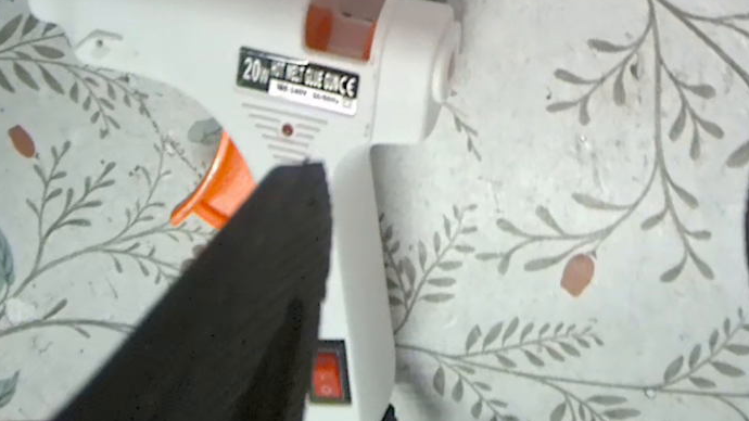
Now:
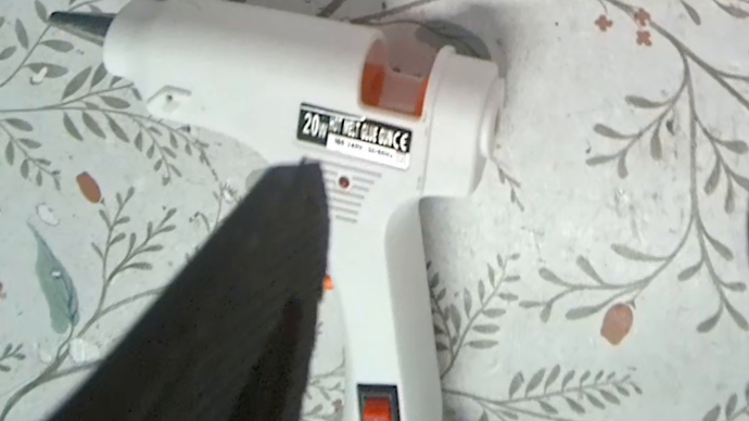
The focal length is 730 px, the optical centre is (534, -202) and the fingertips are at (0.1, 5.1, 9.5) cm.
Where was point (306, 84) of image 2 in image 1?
[247, 27]
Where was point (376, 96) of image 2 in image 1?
[322, 40]
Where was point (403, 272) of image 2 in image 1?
[353, 224]
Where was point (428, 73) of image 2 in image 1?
[377, 16]
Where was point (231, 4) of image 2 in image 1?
out of view
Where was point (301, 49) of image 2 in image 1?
out of view
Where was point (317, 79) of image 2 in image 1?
[259, 23]
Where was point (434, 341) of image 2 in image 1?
[387, 294]
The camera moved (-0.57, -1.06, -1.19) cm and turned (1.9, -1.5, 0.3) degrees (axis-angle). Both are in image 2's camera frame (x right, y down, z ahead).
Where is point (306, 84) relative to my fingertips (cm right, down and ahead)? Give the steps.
Same point in image 1: (247, 27)
Lens distortion: small
With the camera's turn undone = (247, 27) rotated by (-1.9, 1.5, -0.3) degrees = (267, 53)
Shift in x = 267 - 306 = -39 px
Pixels from centre = 267 - 534 = -267 px
Depth = (focal length × move right - pixels from centre × move ahead) / shift = (730 × (-0.57) - (-267) × (-1.19)) / (-39) = (-416.1 - 317.73) / (-39) = -733.83 / (-39) = 18.8 cm
Right of the camera ≈ -5.9 cm
Down from the camera ≈ 6.9 cm
Offset = (right, down, depth) - fingertips = (-5.9, 6.9, 18.8) - (0.1, 5.1, 9.5) = (-6.0, 1.8, 9.3) cm
Between the fingers? no
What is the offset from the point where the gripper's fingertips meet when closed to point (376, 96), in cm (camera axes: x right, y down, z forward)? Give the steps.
Same point in image 1: (322, 40)
Lens distortion: small
With the camera's turn undone = (322, 40) rotated by (-1.9, 1.5, -0.3) degrees = (342, 66)
Shift in x = 342 - 376 = -34 px
Pixels from centre = 342 - 534 = -192 px
Depth = (focal length × move right - pixels from centre × move ahead) / shift = (730 × (-0.57) - (-192) × (-1.19)) / (-34) = (-416.1 - 228.48) / (-34) = -644.58 / (-34) = 19.0 cm
Right of the camera ≈ -4.1 cm
Down from the camera ≈ 7.2 cm
Offset = (right, down, depth) - fingertips = (-4.1, 7.2, 19.0) - (0.1, 5.1, 9.5) = (-4.2, 2.1, 9.5) cm
Between the fingers? no
